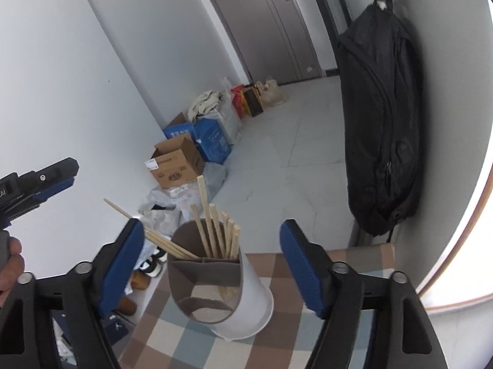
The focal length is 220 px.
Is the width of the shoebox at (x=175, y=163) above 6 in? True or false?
true

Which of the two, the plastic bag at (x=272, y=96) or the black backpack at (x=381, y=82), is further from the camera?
plastic bag

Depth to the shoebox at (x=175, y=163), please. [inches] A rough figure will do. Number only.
47

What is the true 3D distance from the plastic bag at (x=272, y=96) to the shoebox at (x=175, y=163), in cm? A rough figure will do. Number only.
118

